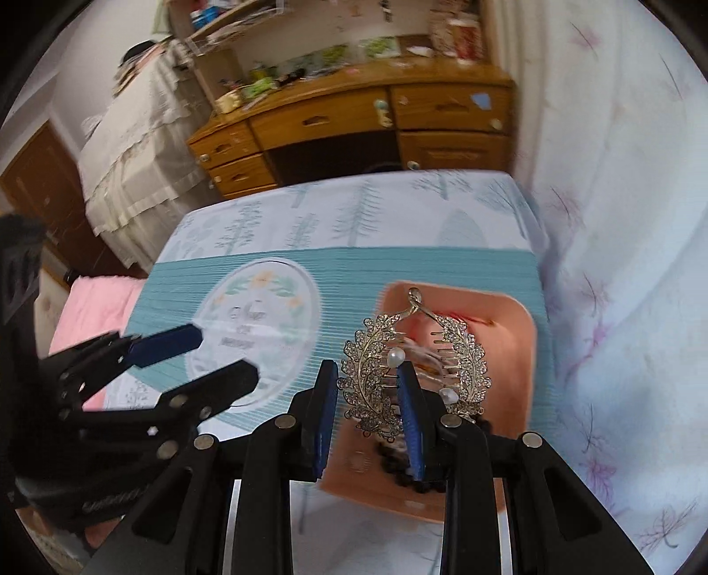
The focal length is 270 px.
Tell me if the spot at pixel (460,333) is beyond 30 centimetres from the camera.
No
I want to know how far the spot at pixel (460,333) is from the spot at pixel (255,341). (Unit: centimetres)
23.5 centimetres
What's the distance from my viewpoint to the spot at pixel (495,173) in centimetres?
35.2 centimetres
